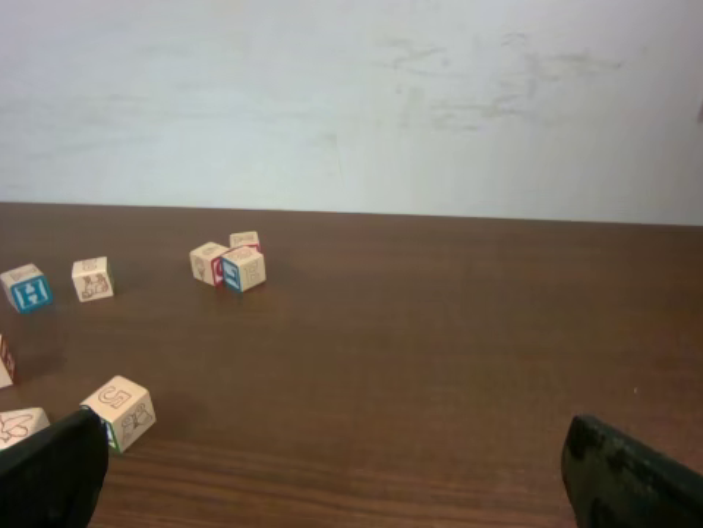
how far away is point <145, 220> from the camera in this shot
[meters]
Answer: Somewhere near 0.605 m.
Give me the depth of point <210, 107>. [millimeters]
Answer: Estimated at 577 mm.
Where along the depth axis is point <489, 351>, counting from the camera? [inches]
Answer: 15.1 in, roughly.
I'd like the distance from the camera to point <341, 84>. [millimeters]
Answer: Approximately 552 mm.
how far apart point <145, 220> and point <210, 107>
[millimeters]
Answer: Roughly 167 mm.
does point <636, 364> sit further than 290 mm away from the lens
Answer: Yes.
